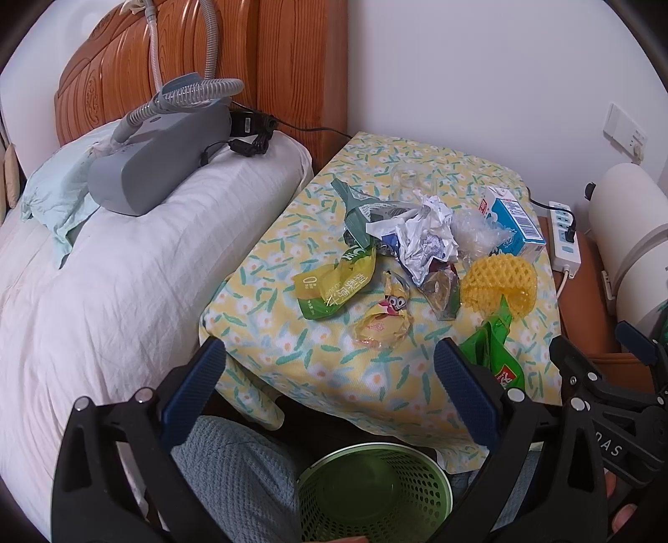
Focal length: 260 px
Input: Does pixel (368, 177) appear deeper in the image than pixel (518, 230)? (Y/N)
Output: Y
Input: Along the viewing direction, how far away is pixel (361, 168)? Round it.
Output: 41 cm
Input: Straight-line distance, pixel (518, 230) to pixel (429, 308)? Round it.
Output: 14 cm
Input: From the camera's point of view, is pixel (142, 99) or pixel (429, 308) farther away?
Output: Pixel (142, 99)
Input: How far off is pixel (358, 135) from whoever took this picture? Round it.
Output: 50 cm
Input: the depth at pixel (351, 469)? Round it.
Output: 47 cm
